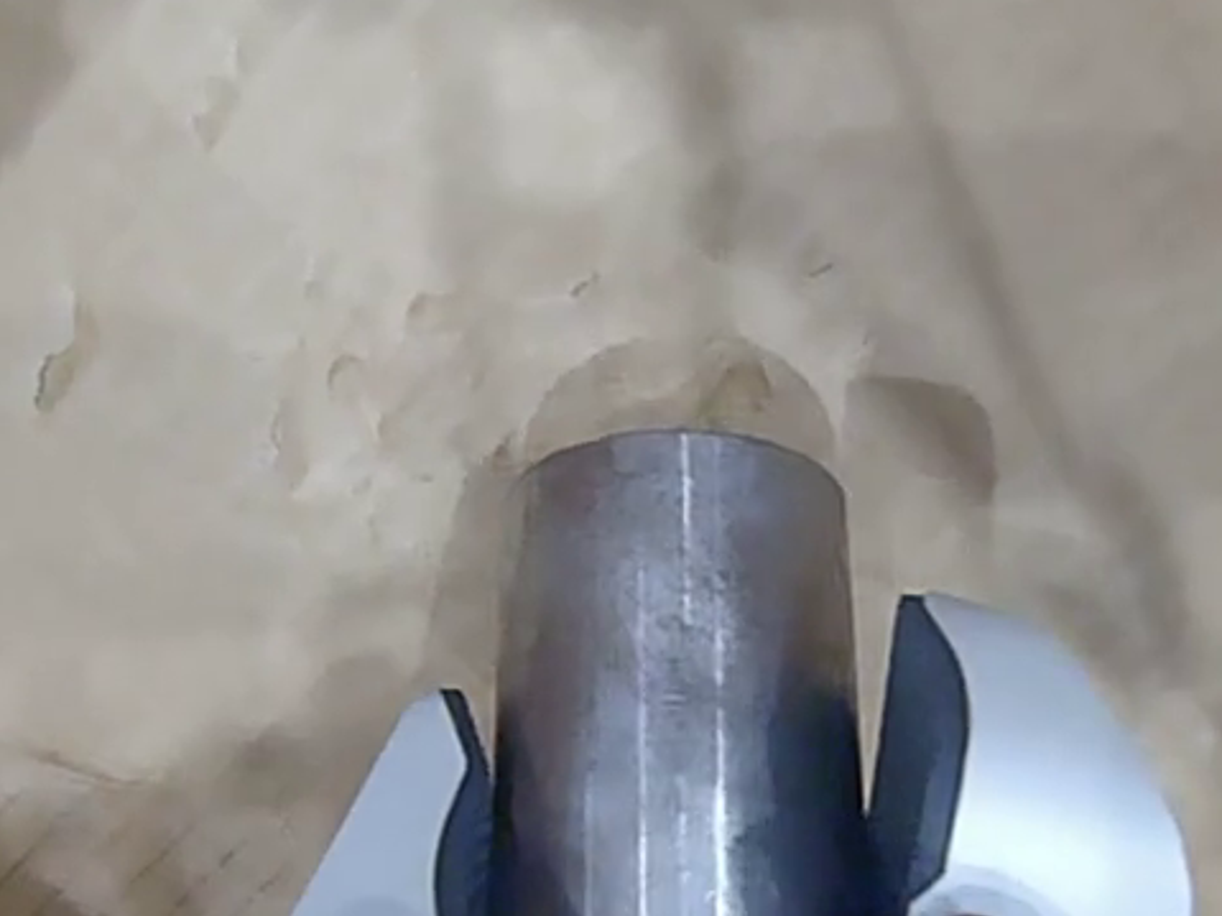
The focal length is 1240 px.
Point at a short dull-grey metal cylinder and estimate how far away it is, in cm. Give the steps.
Position in the image: (672, 649)
Endpoints: (498, 708), (853, 708)
Span in the image = 853 − 498 = 355 px
Real span ≈ 3.3 cm
Distance = focal length × real span / span in the image = 1240 × 3.3 / 355 = 11.5 cm
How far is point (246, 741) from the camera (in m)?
0.167
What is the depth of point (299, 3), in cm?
13.6
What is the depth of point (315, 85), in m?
0.139
